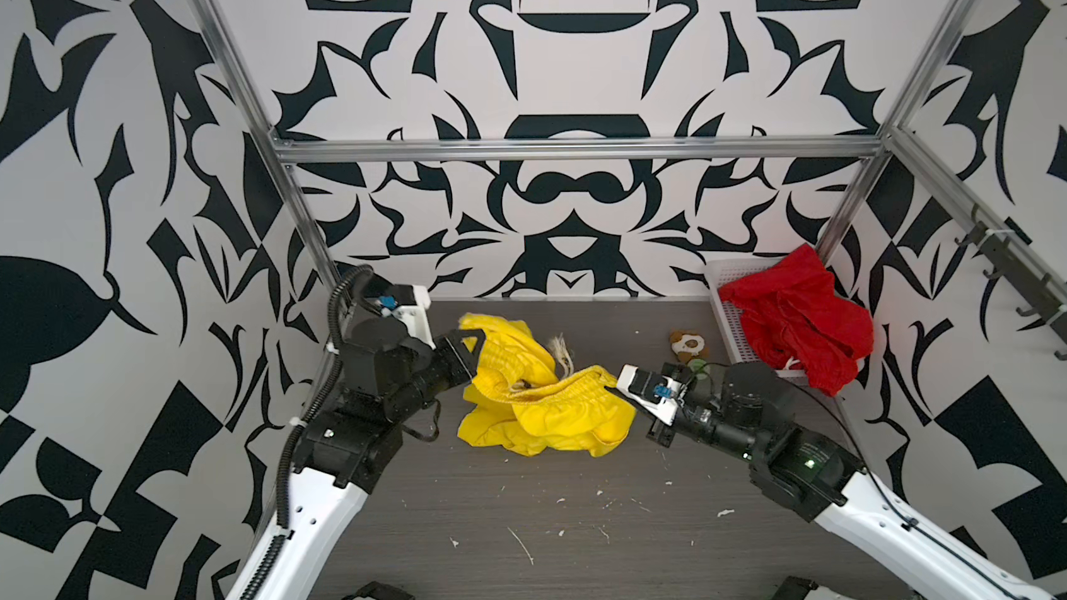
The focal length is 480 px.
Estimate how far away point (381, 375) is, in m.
0.488
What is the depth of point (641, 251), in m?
1.183
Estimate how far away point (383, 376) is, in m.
0.493
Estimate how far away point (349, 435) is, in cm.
47.4
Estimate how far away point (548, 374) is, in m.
0.755
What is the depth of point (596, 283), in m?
1.256
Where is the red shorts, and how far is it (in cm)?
(792, 310), 107.2 cm
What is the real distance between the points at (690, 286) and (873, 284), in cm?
40.1
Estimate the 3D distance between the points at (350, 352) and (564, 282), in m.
0.836
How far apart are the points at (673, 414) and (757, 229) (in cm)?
75.5
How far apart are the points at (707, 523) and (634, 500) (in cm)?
13.7
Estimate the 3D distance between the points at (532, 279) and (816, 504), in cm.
88.6
